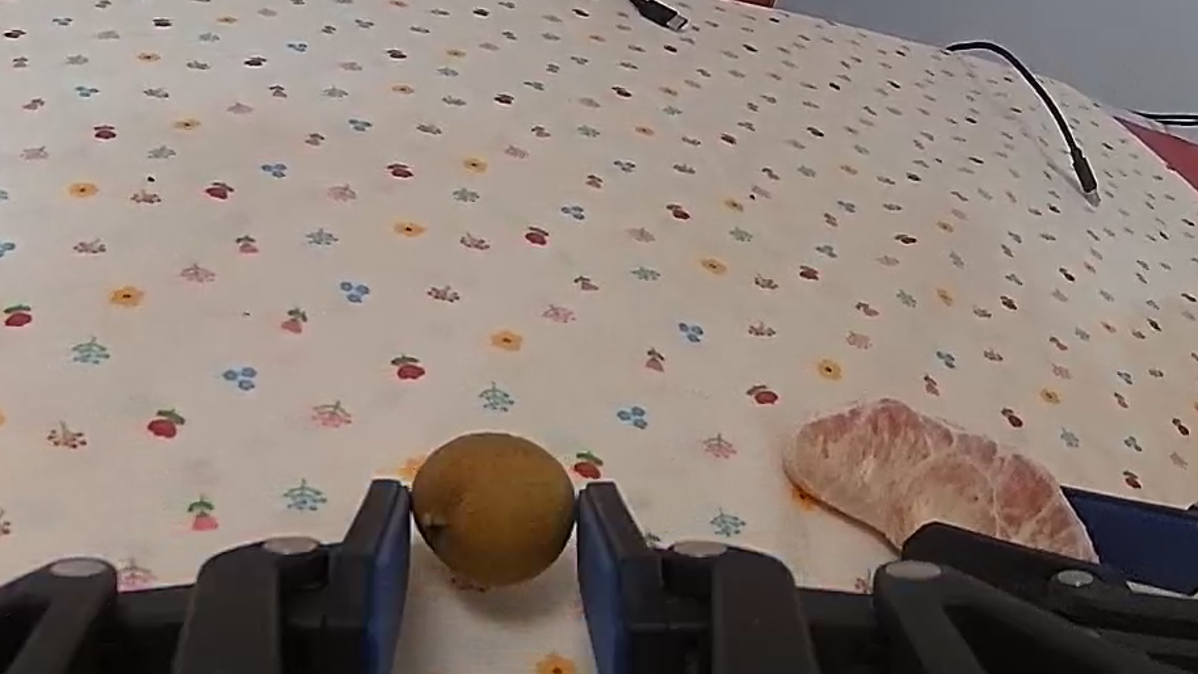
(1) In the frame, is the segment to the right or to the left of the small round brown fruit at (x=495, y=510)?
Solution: Right
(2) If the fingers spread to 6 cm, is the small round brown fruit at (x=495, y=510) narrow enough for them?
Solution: Yes
